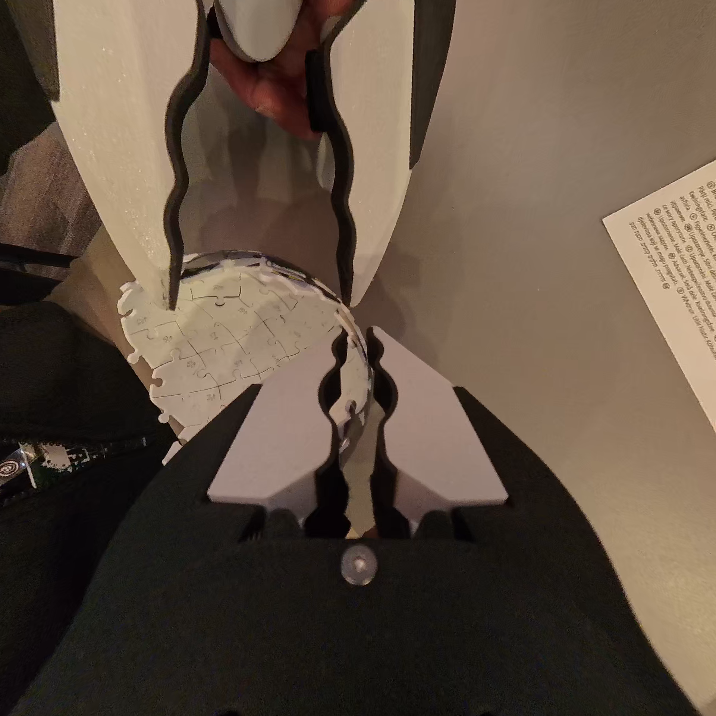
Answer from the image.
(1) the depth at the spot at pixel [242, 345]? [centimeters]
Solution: ~16.2 centimeters.
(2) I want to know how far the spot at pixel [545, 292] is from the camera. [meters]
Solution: ~0.159 meters.
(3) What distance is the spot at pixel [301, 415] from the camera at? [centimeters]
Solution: ~8.4 centimeters.
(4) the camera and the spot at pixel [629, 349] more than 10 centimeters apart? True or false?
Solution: True.
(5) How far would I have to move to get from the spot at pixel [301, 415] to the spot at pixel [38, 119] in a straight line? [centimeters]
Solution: ~28.2 centimeters.
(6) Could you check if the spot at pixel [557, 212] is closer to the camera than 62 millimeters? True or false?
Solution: False.
